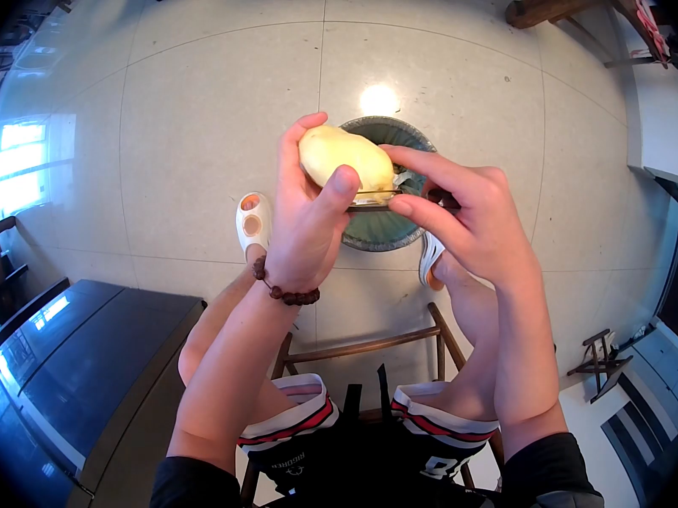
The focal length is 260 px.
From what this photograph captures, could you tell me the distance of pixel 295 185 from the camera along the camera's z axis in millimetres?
205

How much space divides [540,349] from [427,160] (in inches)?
8.74

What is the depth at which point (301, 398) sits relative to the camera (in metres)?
0.52

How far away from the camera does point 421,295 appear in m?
0.86

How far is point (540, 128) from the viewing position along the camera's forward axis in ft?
2.04

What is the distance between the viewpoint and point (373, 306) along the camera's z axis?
87.4 centimetres

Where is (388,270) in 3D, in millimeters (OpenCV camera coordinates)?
(160, 53, 832)

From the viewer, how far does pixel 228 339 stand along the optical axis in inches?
8.55

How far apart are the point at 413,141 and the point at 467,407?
19.11 inches

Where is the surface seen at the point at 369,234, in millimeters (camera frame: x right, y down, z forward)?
(65, -41, 544)

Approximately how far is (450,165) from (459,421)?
0.38 m

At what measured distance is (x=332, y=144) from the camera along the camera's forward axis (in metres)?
0.19

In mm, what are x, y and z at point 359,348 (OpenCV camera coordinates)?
(62, 292, 769)

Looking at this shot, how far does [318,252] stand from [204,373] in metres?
0.18

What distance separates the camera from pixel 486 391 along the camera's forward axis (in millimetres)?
295

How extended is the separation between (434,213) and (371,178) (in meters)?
0.05

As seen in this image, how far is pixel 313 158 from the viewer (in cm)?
19.3
